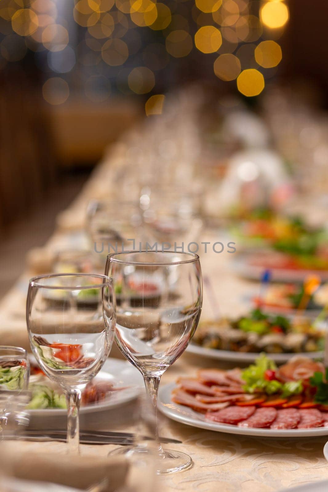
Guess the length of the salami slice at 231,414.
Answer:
about 45 millimeters
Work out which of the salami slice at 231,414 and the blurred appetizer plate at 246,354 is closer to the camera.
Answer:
the salami slice
